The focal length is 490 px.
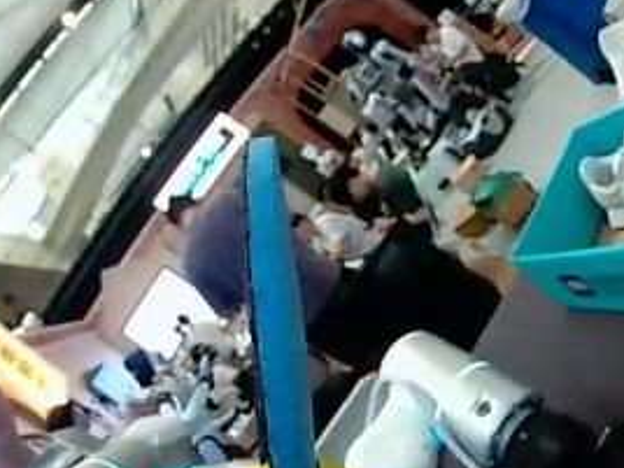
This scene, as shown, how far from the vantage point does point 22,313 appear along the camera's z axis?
658.9cm

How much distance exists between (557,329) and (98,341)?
7161 mm

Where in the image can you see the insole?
(275, 317)

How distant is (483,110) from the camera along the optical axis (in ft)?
14.00

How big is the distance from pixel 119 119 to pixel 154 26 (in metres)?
1.43

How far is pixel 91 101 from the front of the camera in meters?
6.14

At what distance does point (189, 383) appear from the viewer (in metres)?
2.90

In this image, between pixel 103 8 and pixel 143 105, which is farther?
pixel 143 105

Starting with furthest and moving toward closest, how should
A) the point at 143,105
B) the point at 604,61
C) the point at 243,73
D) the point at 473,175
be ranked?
the point at 243,73, the point at 143,105, the point at 473,175, the point at 604,61

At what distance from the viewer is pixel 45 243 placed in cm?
675.1

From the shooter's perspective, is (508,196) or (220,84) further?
(220,84)

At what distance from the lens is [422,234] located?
188.2 cm

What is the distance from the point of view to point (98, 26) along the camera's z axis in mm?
5567

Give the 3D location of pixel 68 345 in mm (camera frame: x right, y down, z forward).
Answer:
(-3386, 1495, 6093)

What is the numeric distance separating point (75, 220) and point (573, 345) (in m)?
7.51

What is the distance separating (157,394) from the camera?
116.28 inches

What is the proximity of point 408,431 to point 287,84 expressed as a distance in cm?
726.3

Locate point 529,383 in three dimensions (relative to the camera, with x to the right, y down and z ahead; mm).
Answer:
(355, 234, 713)
